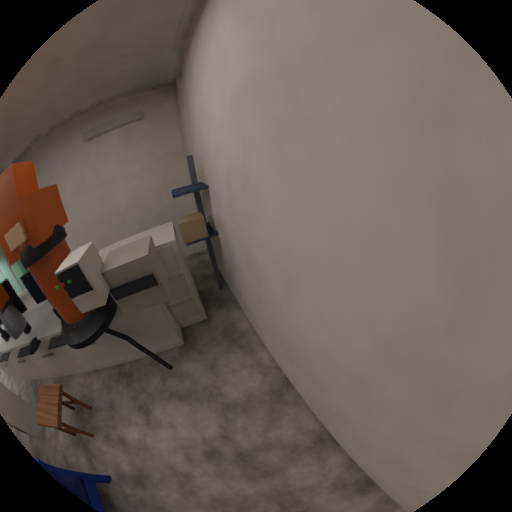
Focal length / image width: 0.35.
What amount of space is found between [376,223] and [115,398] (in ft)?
7.864

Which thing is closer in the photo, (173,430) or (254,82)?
(254,82)

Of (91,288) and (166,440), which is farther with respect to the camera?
(166,440)

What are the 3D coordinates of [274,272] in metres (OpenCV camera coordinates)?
(0.088, 0.079, 0.858)

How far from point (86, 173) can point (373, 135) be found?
11.083 feet

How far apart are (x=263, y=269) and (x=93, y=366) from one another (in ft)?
7.659

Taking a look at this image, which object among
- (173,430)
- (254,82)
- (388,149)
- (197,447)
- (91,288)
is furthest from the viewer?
(173,430)

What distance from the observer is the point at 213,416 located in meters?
1.051

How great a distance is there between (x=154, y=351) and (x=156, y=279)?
3.553 ft

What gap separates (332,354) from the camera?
1.945ft

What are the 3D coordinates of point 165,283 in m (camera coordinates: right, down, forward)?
(-0.683, 0.207, 1.240)

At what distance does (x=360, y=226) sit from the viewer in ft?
1.130

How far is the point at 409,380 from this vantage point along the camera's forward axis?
10.47 inches

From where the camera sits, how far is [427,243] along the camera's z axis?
0.688ft

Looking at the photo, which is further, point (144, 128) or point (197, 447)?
point (144, 128)

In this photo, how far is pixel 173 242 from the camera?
1.420 meters

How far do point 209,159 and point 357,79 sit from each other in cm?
128.0

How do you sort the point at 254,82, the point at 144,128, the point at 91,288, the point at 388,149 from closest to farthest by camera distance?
1. the point at 388,149
2. the point at 254,82
3. the point at 91,288
4. the point at 144,128

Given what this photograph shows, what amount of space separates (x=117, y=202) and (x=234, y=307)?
244.5cm

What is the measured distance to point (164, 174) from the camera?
2407 millimetres

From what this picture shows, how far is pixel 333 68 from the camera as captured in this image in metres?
0.203

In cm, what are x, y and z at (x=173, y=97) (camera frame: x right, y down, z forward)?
(-127.3, -244.6, 182.4)

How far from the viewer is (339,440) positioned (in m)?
0.711
